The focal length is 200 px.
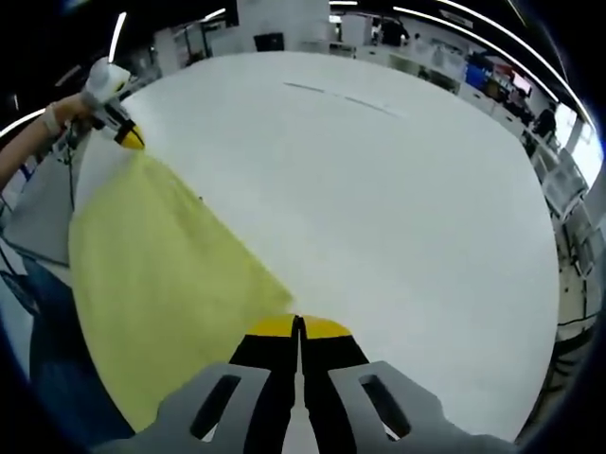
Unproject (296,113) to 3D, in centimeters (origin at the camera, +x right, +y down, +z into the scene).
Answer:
(-0.4, -18.8, 29.3)

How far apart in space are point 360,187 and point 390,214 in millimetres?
41

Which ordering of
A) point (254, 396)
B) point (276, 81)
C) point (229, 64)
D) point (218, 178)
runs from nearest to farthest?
point (254, 396), point (218, 178), point (276, 81), point (229, 64)

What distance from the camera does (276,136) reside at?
9.92 inches

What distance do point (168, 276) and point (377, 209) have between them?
19.5 cm

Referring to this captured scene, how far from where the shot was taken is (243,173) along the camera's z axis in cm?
21.1

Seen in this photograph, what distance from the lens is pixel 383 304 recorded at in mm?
129

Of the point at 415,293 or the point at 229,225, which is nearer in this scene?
the point at 415,293

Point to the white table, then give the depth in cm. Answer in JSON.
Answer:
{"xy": [407, 218], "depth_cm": 17.1}

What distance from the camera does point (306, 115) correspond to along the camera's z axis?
0.29m

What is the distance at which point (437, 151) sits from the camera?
237 mm

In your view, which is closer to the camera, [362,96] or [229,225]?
[229,225]

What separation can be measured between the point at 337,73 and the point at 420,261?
60.7cm

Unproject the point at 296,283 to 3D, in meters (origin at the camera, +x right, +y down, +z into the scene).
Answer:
(-0.002, 0.040, 0.142)

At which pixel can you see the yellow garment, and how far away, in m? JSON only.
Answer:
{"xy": [151, 265], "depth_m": 0.144}

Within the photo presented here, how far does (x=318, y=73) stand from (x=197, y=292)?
0.64 meters

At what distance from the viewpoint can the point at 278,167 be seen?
213 millimetres

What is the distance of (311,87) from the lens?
14.91 inches

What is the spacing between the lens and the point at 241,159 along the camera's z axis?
0.23 m
